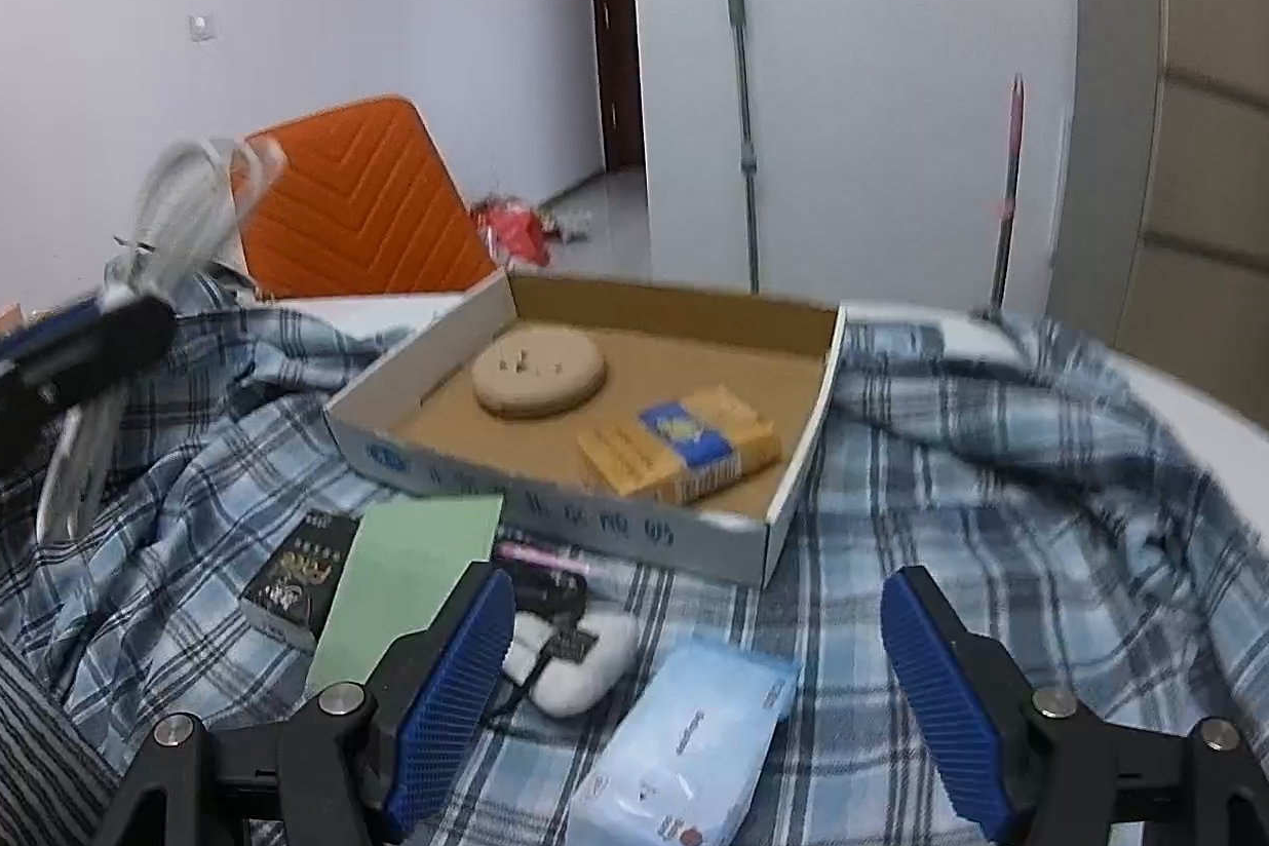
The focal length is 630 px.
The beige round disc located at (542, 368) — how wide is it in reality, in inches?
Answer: about 3.2 in
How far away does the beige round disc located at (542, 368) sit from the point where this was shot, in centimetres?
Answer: about 36.5 cm
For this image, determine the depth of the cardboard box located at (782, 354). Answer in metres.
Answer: about 0.389 m
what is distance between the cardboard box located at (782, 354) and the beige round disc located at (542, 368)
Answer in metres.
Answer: about 0.147 m
